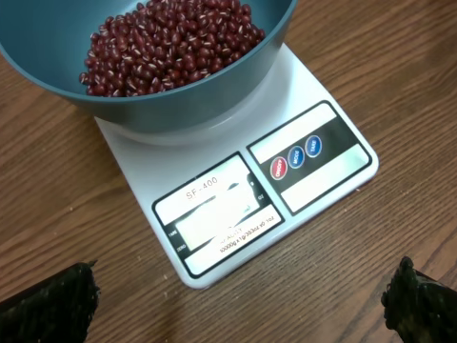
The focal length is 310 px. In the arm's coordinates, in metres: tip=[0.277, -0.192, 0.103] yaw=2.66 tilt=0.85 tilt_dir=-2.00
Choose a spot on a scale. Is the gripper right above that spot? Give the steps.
Scale: pixel (232, 179)
Where the gripper would land: (255, 292)
Gap right in the picture: about -0.015 m
Gap up in the picture: about 0.069 m
Picture right, in the arm's axes = (cos(yaw), sin(yaw)) = (cos(2.66), sin(2.66)) = (-0.886, 0.463)
Picture up, in the arm's axes = (-sin(yaw), cos(yaw)) = (-0.463, -0.886)
Move = gap right * picture right + gap up * picture up = -0.015 * (-0.886, 0.463) + 0.069 * (-0.463, -0.886) = (-0.019, -0.068) m
Target = tip + move = (0.277, -0.192) + (-0.019, -0.068) = (0.258, -0.260) m
Length of the move = sqrt((-0.019)^2 + (-0.068)^2) = 0.071 m
Lined up (within 0.02 m)? 0.071 >= 0.02, so no
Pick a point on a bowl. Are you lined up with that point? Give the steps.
Bowl: pixel (42, 30)
Where the gripper would land: (255, 292)
Gap right in the picture: about -0.128 m
Gap up in the picture: about 0.146 m
Picture right, in the arm's axes = (cos(yaw), sin(yaw)) = (cos(2.66), sin(2.66)) = (-0.886, 0.463)
Picture up, in the arm's axes = (-sin(yaw), cos(yaw)) = (-0.463, -0.886)
Move = gap right * picture right + gap up * picture up = -0.128 * (-0.886, 0.463) + 0.146 * (-0.463, -0.886) = (0.046, -0.189) m
Target = tip + move = (0.277, -0.192) + (0.046, -0.189) = (0.323, -0.381) m
Length of the move = sqrt(0.046^2 + (-0.189)^2) = 0.195 m
Lined up (within 0.02 m)? 0.195 >= 0.02, so no
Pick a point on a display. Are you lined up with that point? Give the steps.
Display: pixel (218, 212)
Where the gripper would land: (255, 292)
Gap right in the picture: about -0.023 m
Gap up in the picture: about 0.047 m
Picture right, in the arm's axes = (cos(yaw), sin(yaw)) = (cos(2.66), sin(2.66)) = (-0.886, 0.463)
Picture up, in the arm's axes = (-sin(yaw), cos(yaw)) = (-0.463, -0.886)
Move = gap right * picture right + gap up * picture up = -0.023 * (-0.886, 0.463) + 0.047 * (-0.463, -0.886) = (-0.001, -0.052) m
Target = tip + move = (0.277, -0.192) + (-0.001, -0.052) = (0.276, -0.244) m
Length of the move = sqrt((-0.001)^2 + (-0.052)^2) = 0.052 m
Lined up (within 0.02 m)? 0.052 >= 0.02, so no
